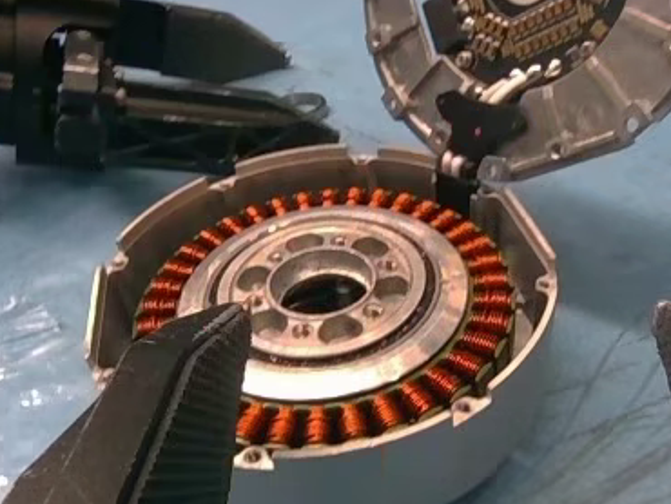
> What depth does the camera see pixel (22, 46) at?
0.21 m.
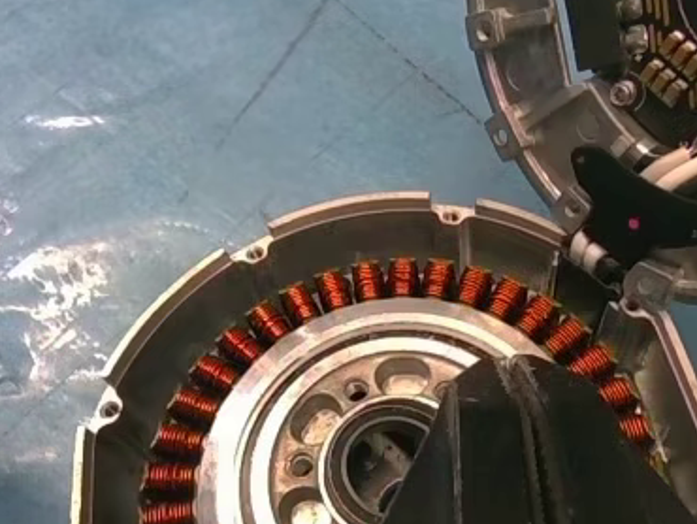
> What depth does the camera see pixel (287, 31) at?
0.21 m.
